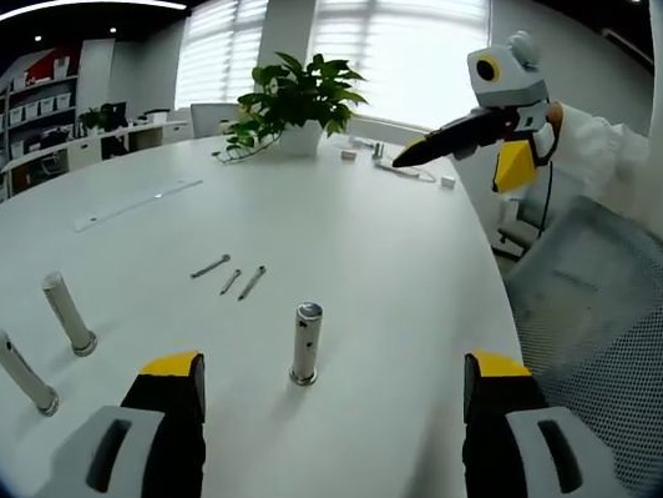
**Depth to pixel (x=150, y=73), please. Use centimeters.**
It's 301.7 cm away.

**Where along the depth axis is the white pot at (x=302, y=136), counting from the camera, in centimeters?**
The depth is 77.6 cm.

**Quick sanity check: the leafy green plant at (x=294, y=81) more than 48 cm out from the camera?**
Yep.

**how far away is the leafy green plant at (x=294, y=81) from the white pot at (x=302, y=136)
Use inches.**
I get 7.8 in.

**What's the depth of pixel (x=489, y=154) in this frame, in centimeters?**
That's 189.0 cm.

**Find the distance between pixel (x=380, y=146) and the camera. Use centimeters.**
About 103.0 cm.

